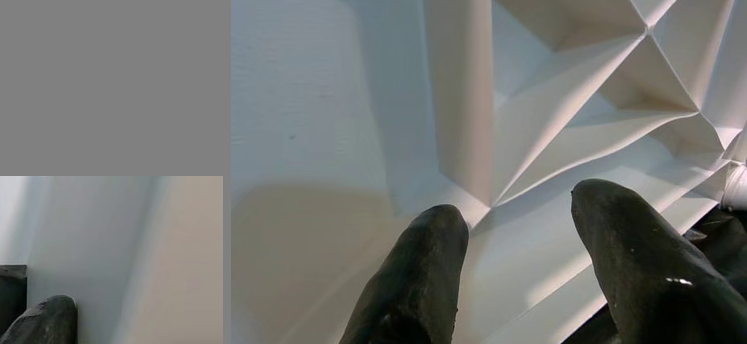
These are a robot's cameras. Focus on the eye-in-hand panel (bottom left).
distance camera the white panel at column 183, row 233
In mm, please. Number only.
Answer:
62
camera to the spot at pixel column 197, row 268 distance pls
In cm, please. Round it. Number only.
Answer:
6
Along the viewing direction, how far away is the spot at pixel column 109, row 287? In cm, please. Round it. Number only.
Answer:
8
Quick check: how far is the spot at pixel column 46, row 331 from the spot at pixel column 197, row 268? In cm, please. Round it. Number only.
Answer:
4
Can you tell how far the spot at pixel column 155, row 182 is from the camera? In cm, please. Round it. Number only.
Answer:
6
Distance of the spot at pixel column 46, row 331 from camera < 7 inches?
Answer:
yes
